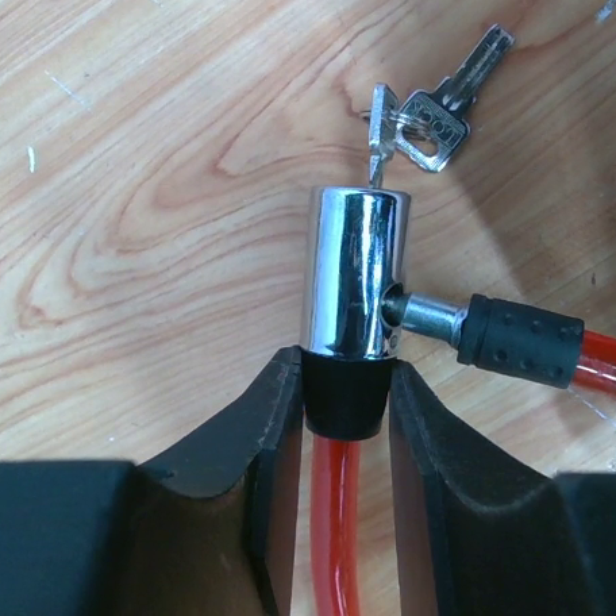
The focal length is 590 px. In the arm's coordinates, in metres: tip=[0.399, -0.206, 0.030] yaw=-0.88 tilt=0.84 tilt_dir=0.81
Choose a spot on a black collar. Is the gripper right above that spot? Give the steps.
Black collar: pixel (347, 403)
Spot straight below the gripper: (349, 370)
Offset right in the picture ≈ 0.001 m
Offset up in the picture ≈ -0.006 m
Picture right, in the arm's axes = (cos(yaw), sin(yaw)) = (cos(-0.88), sin(-0.88)) = (0.637, -0.771)
Picture up, in the arm's axes = (-sin(yaw), cos(yaw)) = (0.771, 0.637)
Move = offset right × picture right + offset up × picture up = 0.001 × (0.637, -0.771) + (-0.006) × (0.771, 0.637) = (-0.004, -0.005) m
New position = tip + move = (0.399, -0.206) + (-0.004, -0.005) = (0.395, -0.211) m
Length of the move = √((-0.004)² + (-0.005)²) = 0.006 m
Lined up (within 0.02 m)? 0.006 < 0.02, so yes
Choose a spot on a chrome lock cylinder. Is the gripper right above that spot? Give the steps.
Chrome lock cylinder: pixel (353, 270)
Spot straight below the gripper: (349, 370)
Offset right in the picture ≈ 0.003 m
Offset up in the picture ≈ 0.025 m
Picture right, in the arm's axes = (cos(yaw), sin(yaw)) = (cos(-0.88), sin(-0.88)) = (0.637, -0.771)
Picture up, in the arm's axes = (-sin(yaw), cos(yaw)) = (0.771, 0.637)
Move = offset right × picture right + offset up × picture up = 0.003 × (0.637, -0.771) + 0.025 × (0.771, 0.637) = (0.021, 0.014) m
New position = tip + move = (0.399, -0.206) + (0.021, 0.014) = (0.420, -0.192) m
Length of the move = √(0.021² + 0.014²) = 0.025 m
Lined up (within 0.02 m)? 0.025 ≥ 0.02, so no
